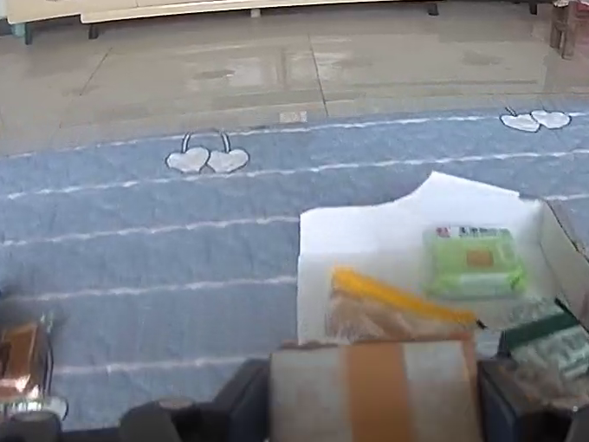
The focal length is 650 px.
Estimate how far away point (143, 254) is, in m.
0.402
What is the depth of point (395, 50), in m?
2.186
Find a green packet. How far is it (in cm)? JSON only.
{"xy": [468, 260], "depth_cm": 36.3}
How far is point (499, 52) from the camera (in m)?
2.178
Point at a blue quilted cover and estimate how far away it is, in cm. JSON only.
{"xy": [155, 252], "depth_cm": 40.3}
